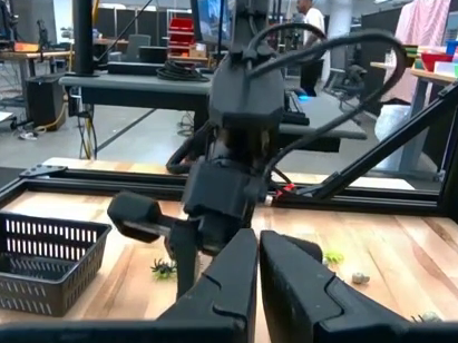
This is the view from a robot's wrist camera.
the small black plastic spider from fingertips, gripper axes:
left: 3 inches, down: 7 inches, forward: 10 inches
